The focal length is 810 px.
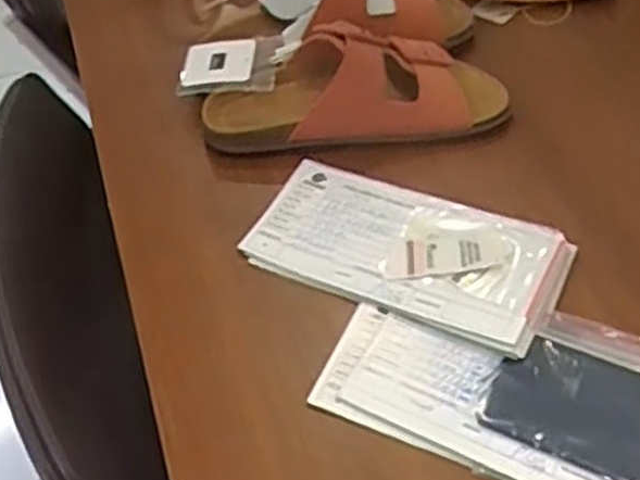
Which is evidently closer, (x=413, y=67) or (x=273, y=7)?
(x=413, y=67)

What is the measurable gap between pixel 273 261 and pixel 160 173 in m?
0.17

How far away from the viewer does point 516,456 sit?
47.0cm

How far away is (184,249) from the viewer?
2.000 ft

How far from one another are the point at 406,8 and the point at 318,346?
0.37 m

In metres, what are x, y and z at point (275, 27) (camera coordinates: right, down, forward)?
(-0.042, -0.199, 0.758)

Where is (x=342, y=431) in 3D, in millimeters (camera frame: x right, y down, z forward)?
(14, 117, 496)

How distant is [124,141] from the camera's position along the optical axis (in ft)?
2.74

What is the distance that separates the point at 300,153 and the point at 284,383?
223mm

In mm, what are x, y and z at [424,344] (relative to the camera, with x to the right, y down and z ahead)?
(68, 69, 529)

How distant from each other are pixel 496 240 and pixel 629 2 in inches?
15.24

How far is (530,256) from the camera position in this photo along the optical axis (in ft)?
1.84

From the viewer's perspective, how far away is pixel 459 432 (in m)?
0.49

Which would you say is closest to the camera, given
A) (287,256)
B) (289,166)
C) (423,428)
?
(423,428)

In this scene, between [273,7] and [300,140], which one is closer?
[300,140]

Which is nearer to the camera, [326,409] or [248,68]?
[326,409]

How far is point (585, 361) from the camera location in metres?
0.51

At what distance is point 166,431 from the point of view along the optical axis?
515 millimetres

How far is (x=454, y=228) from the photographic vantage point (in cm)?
58.3

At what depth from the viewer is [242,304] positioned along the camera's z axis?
565 mm

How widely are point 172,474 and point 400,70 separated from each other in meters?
0.37

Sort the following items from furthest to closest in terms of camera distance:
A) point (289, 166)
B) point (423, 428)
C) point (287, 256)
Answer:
point (289, 166) → point (287, 256) → point (423, 428)

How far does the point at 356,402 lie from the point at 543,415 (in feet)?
0.37
